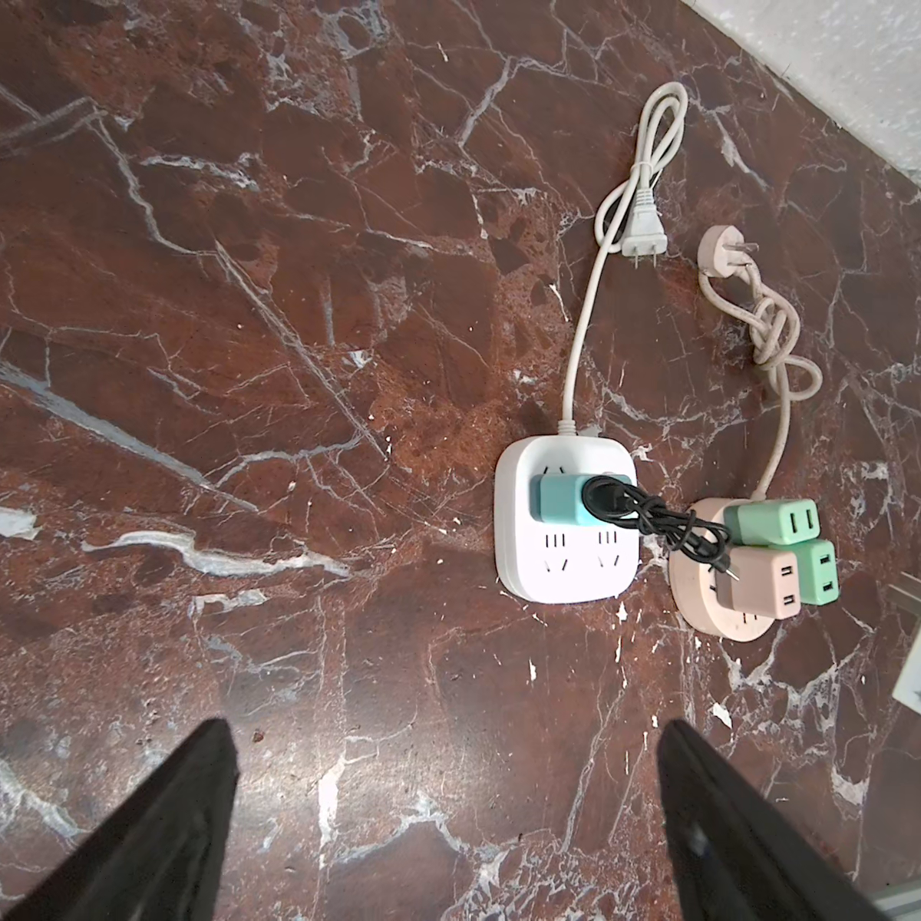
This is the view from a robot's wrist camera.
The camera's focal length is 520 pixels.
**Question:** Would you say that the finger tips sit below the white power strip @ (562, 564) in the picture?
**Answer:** Yes.

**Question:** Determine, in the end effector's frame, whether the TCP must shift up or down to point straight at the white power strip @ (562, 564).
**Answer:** Down.

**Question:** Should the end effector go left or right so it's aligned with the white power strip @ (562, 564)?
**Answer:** Right.

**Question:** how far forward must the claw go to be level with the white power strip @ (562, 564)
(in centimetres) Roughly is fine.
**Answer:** 20 centimetres.

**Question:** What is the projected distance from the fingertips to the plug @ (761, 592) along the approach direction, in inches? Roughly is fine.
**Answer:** 8 inches.

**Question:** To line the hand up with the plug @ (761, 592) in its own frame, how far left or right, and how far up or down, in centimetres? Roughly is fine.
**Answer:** Right: 21 centimetres / down: 14 centimetres.

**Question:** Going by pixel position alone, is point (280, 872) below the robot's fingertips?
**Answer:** Yes.

